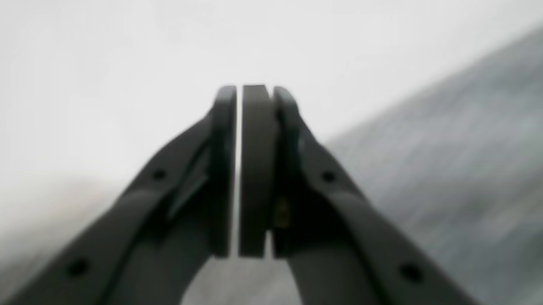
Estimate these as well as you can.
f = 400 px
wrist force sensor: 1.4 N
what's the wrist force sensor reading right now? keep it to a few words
it reads 1.4 N
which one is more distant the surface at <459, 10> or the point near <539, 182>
surface at <459, 10>
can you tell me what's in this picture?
a dark gripper with its fingers close together points at a blurry scene with a pale white area and a grey surface.
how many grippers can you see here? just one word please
one
